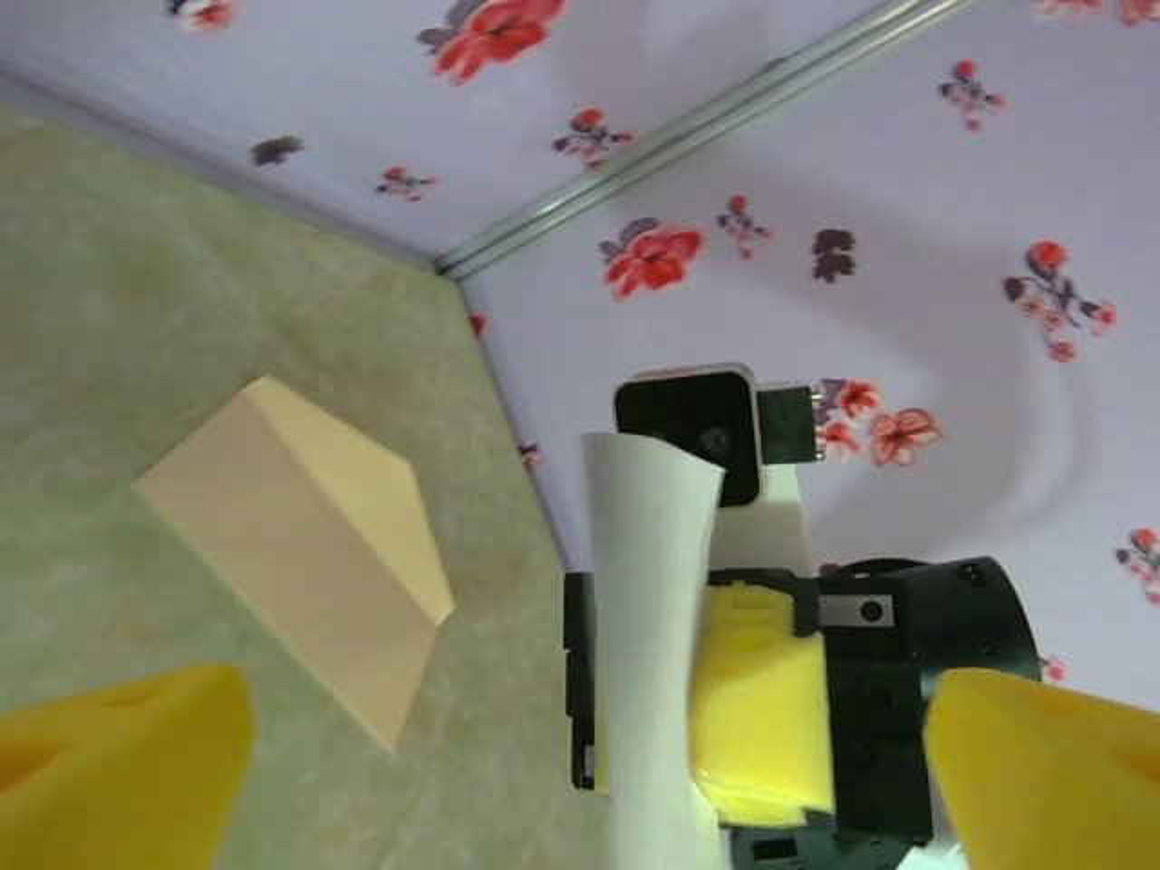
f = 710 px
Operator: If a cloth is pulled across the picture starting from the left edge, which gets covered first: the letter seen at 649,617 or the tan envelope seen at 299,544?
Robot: the tan envelope
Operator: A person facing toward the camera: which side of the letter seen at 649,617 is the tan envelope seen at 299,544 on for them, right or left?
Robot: right
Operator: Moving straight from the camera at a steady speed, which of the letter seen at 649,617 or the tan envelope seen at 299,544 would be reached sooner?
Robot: the letter
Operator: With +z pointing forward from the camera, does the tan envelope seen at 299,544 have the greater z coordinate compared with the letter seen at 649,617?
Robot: yes
